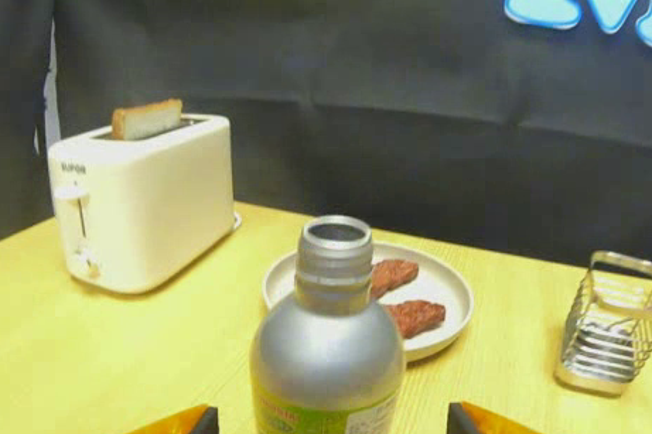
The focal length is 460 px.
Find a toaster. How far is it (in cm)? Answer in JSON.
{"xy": [144, 198], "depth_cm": 42.5}
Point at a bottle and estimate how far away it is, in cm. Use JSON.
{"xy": [327, 376], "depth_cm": 14.6}
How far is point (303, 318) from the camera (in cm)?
15.4
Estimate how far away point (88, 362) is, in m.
0.340
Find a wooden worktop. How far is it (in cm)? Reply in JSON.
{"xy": [30, 341], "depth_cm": 35.9}
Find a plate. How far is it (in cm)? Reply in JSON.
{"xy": [444, 290], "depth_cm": 43.9}
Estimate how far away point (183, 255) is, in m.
0.490
